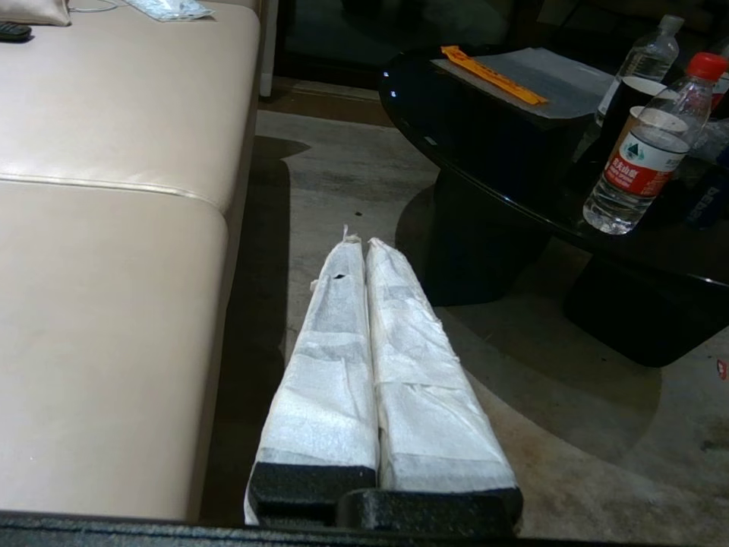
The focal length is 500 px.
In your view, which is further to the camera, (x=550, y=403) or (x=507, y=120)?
(x=550, y=403)

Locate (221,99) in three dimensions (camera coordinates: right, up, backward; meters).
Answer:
(-0.218, 0.263, -0.733)

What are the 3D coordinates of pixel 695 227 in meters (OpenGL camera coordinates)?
(0.456, 0.063, -0.728)

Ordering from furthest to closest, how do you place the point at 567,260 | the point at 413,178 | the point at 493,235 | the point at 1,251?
the point at 413,178 → the point at 567,260 → the point at 493,235 → the point at 1,251

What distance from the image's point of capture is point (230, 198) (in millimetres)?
589

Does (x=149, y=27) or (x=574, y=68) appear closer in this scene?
(x=149, y=27)

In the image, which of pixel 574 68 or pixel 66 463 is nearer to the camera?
pixel 66 463

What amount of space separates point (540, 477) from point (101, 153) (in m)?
0.85

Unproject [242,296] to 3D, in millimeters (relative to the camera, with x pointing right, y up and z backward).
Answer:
(-261, -51, -1027)

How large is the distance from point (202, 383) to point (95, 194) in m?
0.27

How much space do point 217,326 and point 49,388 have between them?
5.65 inches

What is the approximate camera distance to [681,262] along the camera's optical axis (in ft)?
2.10

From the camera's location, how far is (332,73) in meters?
2.01

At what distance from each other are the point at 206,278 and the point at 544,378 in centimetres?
81.5

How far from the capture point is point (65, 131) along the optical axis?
58.9 centimetres

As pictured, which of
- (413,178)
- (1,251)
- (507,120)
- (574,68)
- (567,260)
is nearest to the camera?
(1,251)

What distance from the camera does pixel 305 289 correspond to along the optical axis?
108.7cm

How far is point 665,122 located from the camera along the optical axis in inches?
22.35

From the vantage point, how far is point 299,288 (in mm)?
1090

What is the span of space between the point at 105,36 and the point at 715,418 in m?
1.39

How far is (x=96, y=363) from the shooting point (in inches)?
13.57

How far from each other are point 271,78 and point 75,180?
1582 millimetres

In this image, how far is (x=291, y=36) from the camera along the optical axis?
187.9 cm
